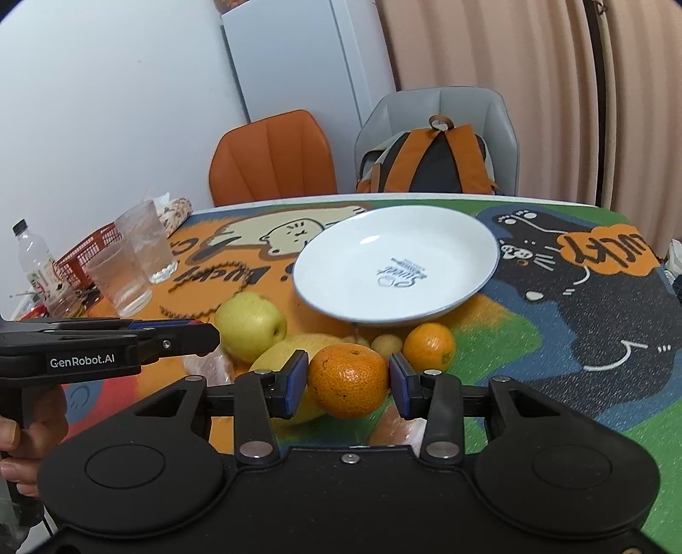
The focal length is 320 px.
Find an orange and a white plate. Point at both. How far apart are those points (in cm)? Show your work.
Orange: pixel (346, 376), depth ≈ 12.2 cm
White plate: pixel (399, 264), depth ≈ 34.9 cm
Offset across the image ≈ 7.9 cm
Depth offset = 34.9 − 12.2 = 22.7 cm
Straight-line distance = √(offset across the image² + depth offset²) = √(7.9² + 22.7²) = 24.0 cm
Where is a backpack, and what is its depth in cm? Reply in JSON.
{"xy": [420, 160], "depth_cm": 72.3}
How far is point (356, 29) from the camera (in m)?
0.86
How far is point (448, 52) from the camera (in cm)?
111.9
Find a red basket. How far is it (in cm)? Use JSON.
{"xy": [86, 249], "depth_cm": 52.3}
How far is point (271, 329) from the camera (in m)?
0.25
